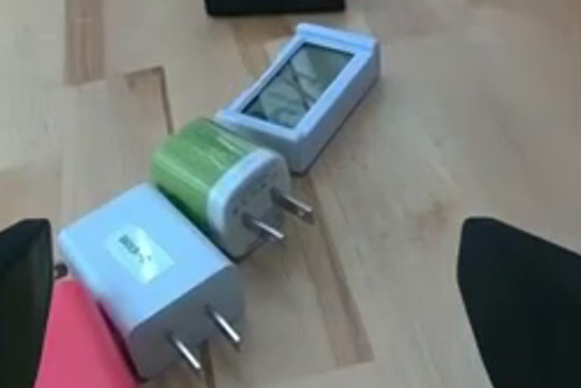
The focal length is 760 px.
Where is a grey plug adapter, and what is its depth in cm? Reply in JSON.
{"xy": [163, 282], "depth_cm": 20.2}
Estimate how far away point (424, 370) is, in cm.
19.4
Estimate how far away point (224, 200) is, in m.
0.218
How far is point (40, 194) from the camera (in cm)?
27.4
